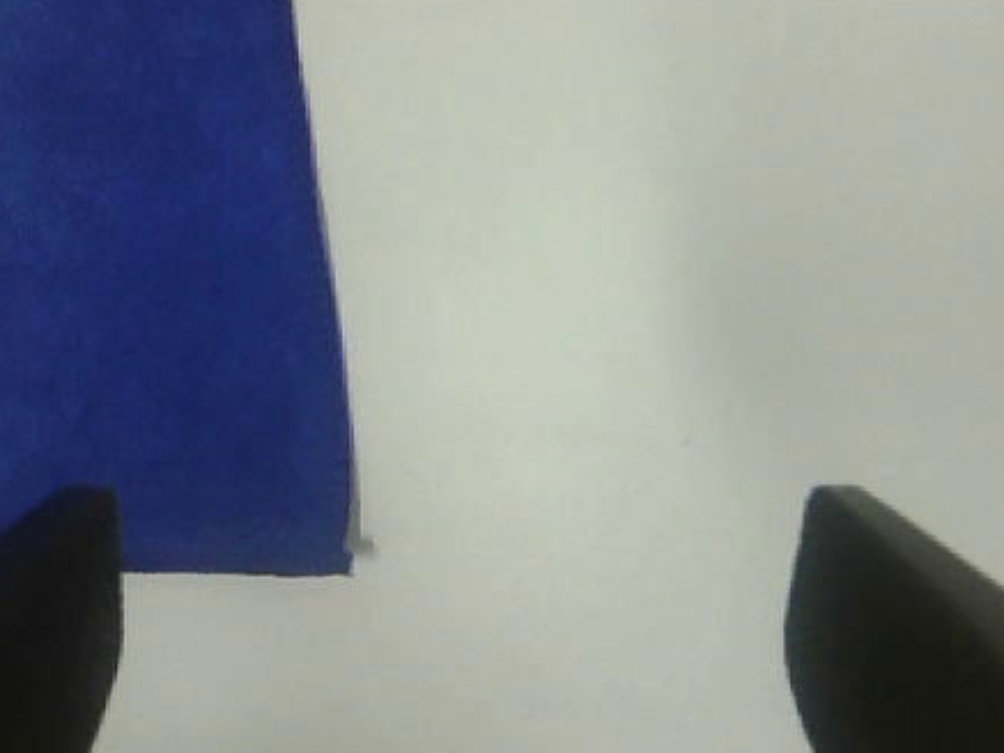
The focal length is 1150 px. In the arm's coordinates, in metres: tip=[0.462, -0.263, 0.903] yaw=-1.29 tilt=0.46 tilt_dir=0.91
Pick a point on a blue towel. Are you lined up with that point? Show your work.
Blue towel: at (24, 258)
Where the gripper would land: (628, 404)
Error right in the image ≈ -0.172 m
Error up in the image ≈ 0.036 m
Image right, in the arm's axes = (cos(yaw), sin(yaw)) = (cos(-1.29), sin(-1.29)) = (0.277, -0.961)
Image up, in the arm's axes = (-sin(yaw), cos(yaw)) = (0.961, 0.277)
Move = error right × image right + error up × image up = -0.172 × (0.277, -0.961) + 0.036 × (0.961, 0.277) = (-0.013, 0.175) m
New position = tip + move = (0.462, -0.263) + (-0.013, 0.175) = (0.449, -0.088) m
Distance to move = √((-0.013)² + 0.175²) = 0.175 m
Lined up (within 0.02 m)? 0.175 ≥ 0.02, so no
